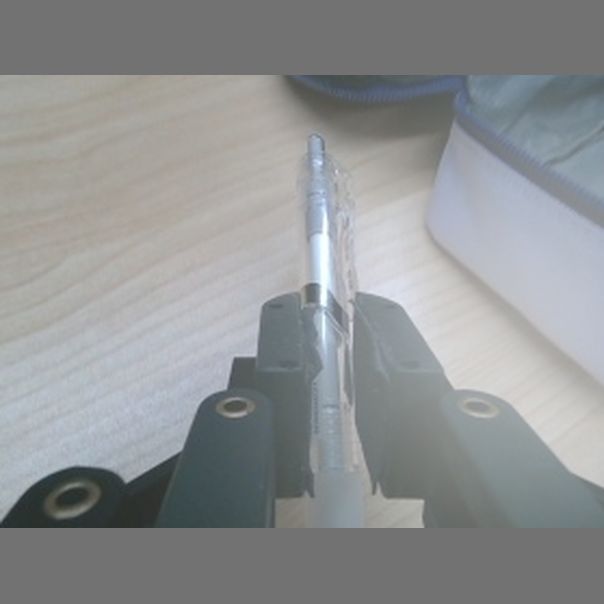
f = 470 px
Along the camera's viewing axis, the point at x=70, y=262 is 148 mm out.
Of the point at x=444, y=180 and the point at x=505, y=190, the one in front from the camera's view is the point at x=505, y=190.
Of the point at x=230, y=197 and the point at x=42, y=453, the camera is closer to the point at x=42, y=453.
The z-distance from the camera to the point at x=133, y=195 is 167 mm.
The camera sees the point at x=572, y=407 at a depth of 136 mm.
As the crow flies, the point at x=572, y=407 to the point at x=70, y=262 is 158 mm.
